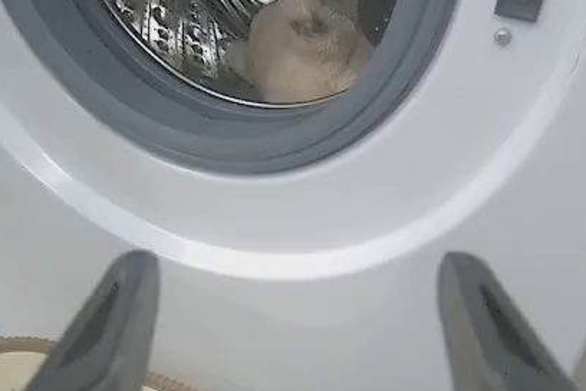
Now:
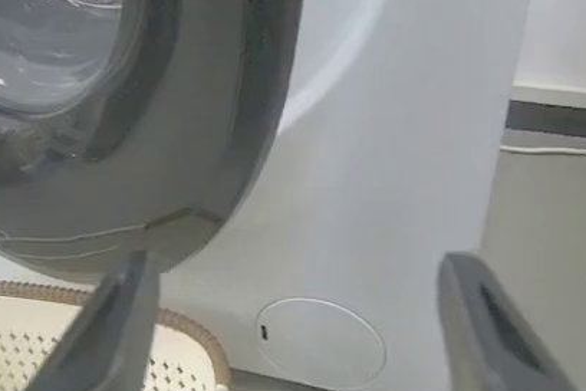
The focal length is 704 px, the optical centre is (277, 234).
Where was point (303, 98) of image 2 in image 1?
[407, 238]
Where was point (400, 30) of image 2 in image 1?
[520, 200]
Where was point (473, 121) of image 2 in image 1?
[576, 295]
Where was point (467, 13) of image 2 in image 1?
out of view
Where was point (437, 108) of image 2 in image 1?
[542, 276]
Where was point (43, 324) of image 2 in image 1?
out of view
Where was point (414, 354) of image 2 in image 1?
out of view
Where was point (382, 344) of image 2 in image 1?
out of view
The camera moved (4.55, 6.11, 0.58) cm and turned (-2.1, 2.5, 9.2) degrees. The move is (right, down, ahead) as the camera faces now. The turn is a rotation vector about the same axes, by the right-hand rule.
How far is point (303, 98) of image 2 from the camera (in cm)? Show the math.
Match in image 1: (407, 238)
Lens distortion: small
Corrected for the turn = (407, 238) rotated by (2.1, -2.5, -9.2) degrees = (373, 194)
Parallax in y = 194 - 98 = 96 px
Pixels from centre = 194 - 234 = -40 px
Depth = (focal length * move down - pixels from centre * move ahead) / parallax = (704 * 6.11 - (-40) * 0.58) / 96 = (4301.44 - (-23.2)) / 96 = 4324.64 / 96 = 45.0 cm
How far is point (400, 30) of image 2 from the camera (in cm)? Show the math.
Match in image 1: (520, 200)
Lens distortion: small
Corrected for the turn = (520, 200) rotated by (2.1, -2.5, -9.2) degrees = (477, 139)
Parallax in y = 139 - 30 = 109 px
Pixels from centre = 139 - 234 = -95 px
Depth = (focal length * move down - pixels from centre * move ahead) / parallax = (704 * 6.11 - (-95) * 0.58) / 109 = (4301.44 - (-55.1)) / 109 = 4356.54 / 109 = 40.0 cm
